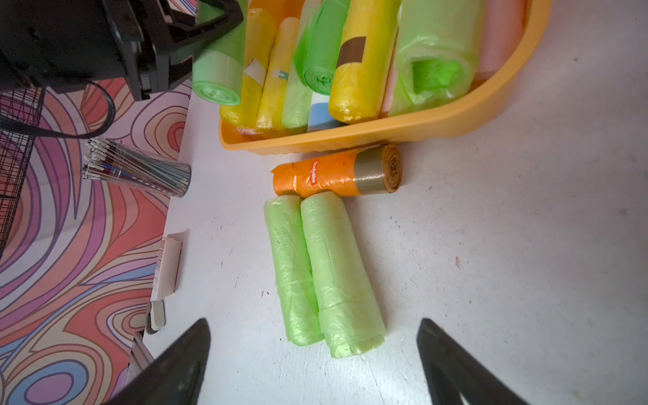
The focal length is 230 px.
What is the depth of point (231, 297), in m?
0.375
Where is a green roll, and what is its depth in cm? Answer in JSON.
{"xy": [352, 322], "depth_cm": 18.8}
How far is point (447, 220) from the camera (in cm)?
19.6
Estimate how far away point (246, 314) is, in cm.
34.2
